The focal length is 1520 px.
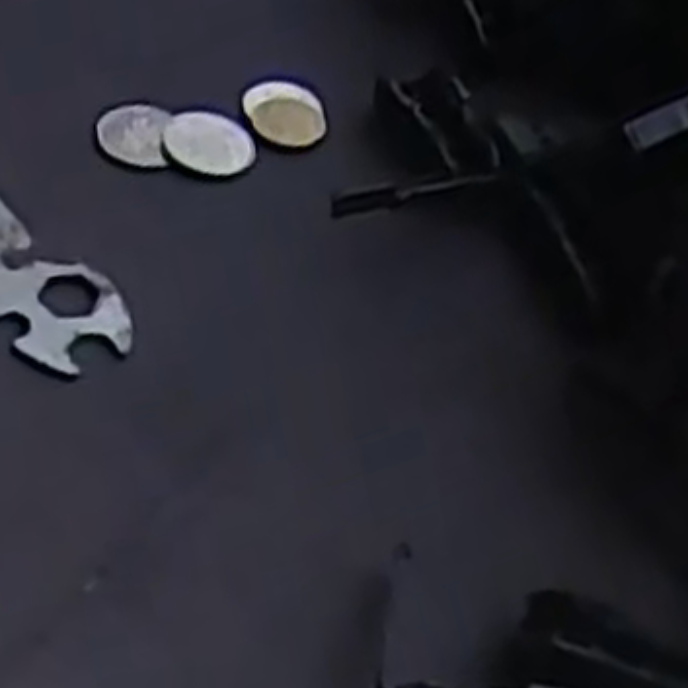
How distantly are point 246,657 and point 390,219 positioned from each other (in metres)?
0.129

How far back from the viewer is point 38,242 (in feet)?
1.193

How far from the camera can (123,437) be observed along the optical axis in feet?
1.084

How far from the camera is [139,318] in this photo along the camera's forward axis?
359mm

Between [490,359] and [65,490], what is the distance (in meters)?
0.104

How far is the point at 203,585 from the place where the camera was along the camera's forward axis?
0.311m

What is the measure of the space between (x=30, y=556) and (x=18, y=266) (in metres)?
0.083

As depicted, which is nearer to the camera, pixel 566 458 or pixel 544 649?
pixel 544 649

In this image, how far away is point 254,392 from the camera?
34.1 centimetres

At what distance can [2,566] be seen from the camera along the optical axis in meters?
0.302

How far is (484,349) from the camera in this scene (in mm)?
357

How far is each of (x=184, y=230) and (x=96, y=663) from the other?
0.416ft

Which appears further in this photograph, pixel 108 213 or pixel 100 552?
pixel 108 213

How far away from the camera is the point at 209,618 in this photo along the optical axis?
30.6cm

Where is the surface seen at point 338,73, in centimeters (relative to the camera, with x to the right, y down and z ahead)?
(-0.2, -7.8, 43.4)

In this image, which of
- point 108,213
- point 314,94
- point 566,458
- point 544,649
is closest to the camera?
point 544,649

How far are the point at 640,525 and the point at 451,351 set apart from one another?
6.3 cm

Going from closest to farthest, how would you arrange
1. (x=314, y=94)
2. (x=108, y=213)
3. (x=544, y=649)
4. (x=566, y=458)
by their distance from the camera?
1. (x=544, y=649)
2. (x=566, y=458)
3. (x=108, y=213)
4. (x=314, y=94)

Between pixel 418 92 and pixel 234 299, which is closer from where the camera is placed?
pixel 234 299

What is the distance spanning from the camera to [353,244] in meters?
0.376

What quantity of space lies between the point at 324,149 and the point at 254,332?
76 mm

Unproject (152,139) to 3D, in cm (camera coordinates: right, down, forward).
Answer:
(-5.1, -5.5, 40.2)

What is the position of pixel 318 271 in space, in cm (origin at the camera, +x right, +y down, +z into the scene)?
(-0.6, -1.7, 36.7)
